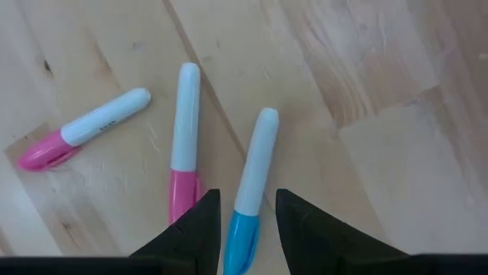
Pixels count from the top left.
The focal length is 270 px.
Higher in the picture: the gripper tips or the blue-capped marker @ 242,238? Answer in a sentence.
The gripper tips are higher in the picture.
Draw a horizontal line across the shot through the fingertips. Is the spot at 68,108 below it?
No.
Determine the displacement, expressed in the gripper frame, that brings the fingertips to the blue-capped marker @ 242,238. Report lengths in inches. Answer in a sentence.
You'd move 0.0in left, 1.1in down and 0.4in forward.
